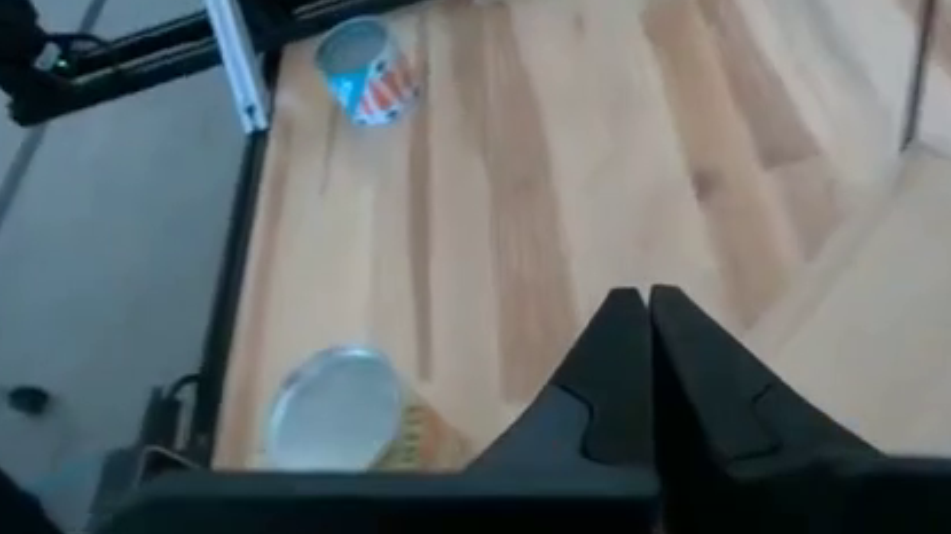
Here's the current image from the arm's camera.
> For a two-finger grasp, how wide is the can at <360, 63> (m)? Return JSON.
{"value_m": 0.061}
> Quick question, how long is the can at <360, 63> (m)? Return JSON.
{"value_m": 0.086}
> Estimate depth: the can at <360, 63>. Give it in m. Return JSON.
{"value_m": 0.564}
